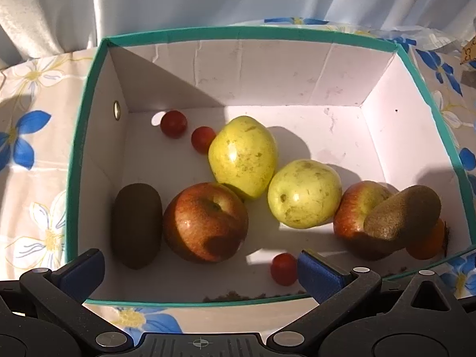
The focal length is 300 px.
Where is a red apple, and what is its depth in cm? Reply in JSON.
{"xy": [206, 219], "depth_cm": 20.9}
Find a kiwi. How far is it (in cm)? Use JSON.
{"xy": [137, 212], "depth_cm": 23.0}
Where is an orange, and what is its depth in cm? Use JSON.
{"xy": [423, 250], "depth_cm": 18.7}
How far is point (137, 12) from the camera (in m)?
0.333
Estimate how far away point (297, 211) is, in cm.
22.2
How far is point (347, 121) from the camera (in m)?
0.313
